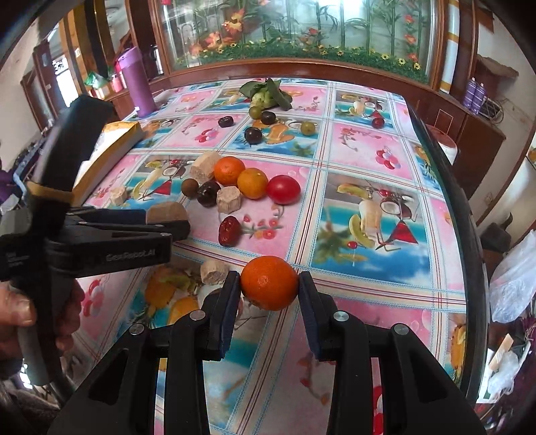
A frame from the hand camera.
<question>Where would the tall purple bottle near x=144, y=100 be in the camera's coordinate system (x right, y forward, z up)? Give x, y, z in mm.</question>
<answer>(-345, 429, 347)</answer>
